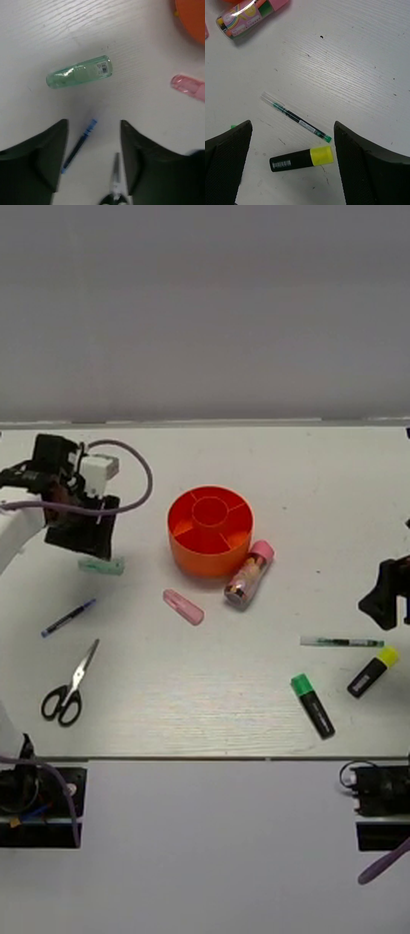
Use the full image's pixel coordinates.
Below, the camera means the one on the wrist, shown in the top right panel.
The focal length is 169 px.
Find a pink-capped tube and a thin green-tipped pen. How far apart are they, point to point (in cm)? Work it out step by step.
Pink-capped tube: pixel (247, 15), depth: about 27.7 cm
Thin green-tipped pen: pixel (296, 117), depth: about 28.6 cm
Offset in the image plane: about 18.8 cm
Depth offset = 28.6 - 27.7 = 0.9 cm
Straight-line distance = sqrt(offset in the image plane^2 + depth offset^2) = sqrt(18.8^2 + 0.9^2) = 18.8 cm
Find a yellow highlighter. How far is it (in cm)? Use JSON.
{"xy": [301, 158], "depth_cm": 26.7}
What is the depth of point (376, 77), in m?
0.262
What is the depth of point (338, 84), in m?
0.275
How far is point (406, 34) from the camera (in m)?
0.256
